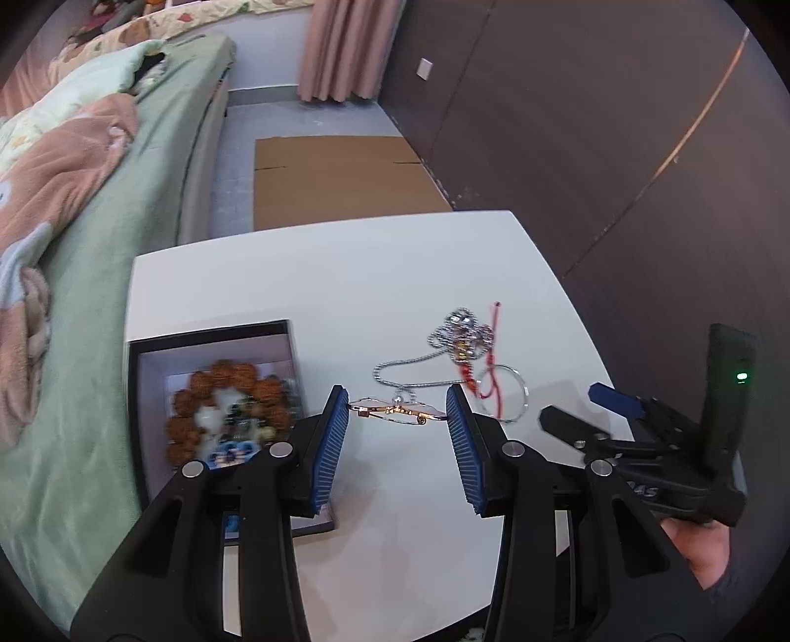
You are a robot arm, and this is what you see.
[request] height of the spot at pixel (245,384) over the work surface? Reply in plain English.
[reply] It's 24mm up.
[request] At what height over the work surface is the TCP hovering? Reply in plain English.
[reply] I'd estimate 86mm.
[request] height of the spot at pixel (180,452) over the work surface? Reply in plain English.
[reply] Its height is 23mm.
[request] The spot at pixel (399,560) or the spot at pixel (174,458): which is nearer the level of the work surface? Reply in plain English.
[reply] It's the spot at pixel (399,560).
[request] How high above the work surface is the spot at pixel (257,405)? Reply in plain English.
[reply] It's 25mm up.
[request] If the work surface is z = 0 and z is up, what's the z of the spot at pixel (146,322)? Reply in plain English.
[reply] Its height is 0mm.
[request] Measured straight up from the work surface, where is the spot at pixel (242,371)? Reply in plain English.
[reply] It's 25mm up.
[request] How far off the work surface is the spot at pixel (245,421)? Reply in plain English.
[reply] It's 22mm up.
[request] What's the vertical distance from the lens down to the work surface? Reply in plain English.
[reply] The camera is at 213mm.
